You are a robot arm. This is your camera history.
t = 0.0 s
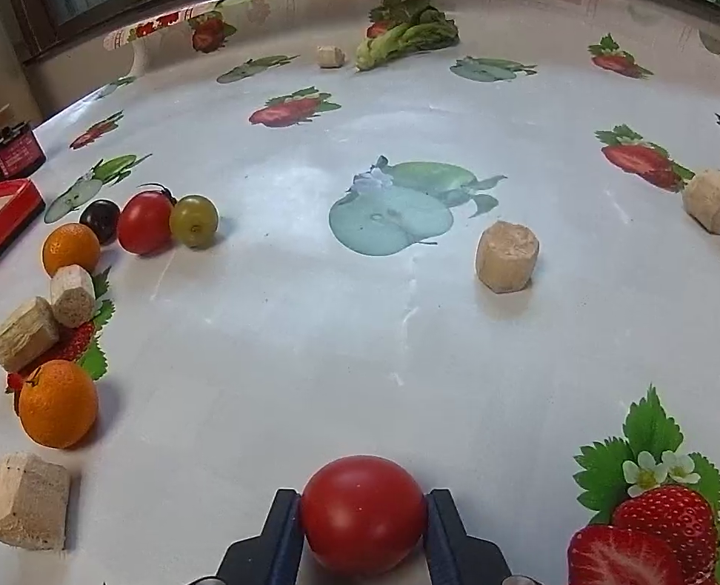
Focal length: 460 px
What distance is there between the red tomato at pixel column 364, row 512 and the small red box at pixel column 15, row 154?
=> 52.7cm
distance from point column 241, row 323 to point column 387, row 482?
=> 10.2cm
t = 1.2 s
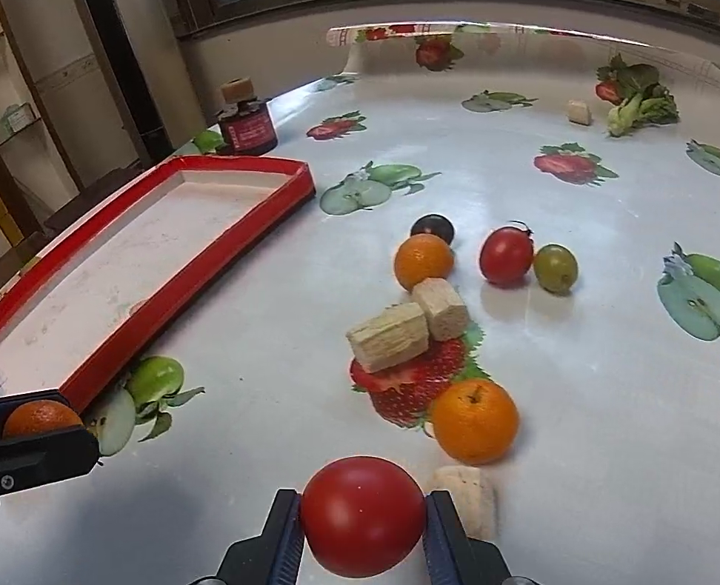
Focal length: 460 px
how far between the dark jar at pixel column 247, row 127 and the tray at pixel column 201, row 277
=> 24.5cm
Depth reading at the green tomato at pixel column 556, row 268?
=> 23.6cm
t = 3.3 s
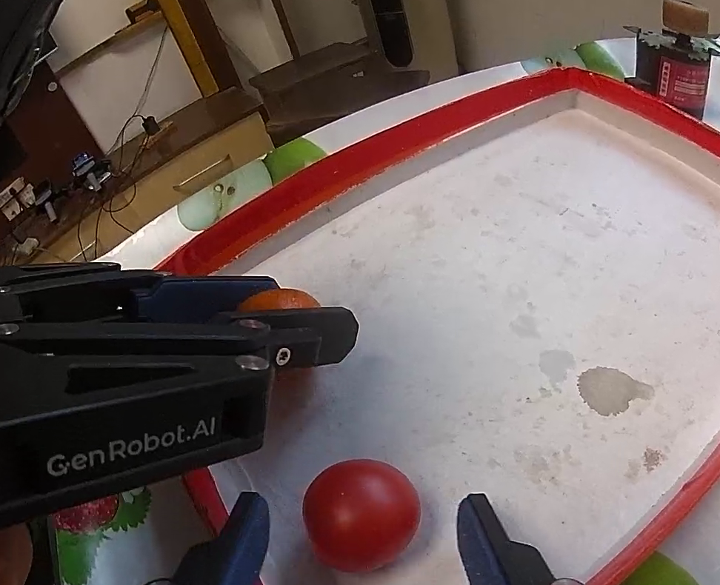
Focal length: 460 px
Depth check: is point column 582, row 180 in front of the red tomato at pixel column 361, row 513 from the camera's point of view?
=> no
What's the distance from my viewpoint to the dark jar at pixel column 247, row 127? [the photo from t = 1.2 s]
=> 46.9cm
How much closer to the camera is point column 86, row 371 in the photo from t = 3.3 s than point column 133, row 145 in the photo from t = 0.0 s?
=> 29.9cm
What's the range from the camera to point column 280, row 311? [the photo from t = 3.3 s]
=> 13.0cm
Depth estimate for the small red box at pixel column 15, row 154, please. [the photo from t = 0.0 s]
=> 38.6cm
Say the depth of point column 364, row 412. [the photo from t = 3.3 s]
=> 15.5cm
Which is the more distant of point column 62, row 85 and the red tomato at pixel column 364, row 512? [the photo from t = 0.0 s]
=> point column 62, row 85
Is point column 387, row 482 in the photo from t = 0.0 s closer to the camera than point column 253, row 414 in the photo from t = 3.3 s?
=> no
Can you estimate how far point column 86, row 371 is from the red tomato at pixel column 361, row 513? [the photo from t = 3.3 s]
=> 7.6cm
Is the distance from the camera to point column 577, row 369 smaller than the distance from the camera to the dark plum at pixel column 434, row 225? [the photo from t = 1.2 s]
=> yes
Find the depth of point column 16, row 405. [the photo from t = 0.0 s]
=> 16.9cm
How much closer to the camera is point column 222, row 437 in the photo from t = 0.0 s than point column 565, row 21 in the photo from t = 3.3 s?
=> 119.2cm
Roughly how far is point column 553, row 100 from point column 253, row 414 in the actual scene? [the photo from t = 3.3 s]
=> 28.2cm
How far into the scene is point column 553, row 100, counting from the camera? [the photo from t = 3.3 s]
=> 26.7cm
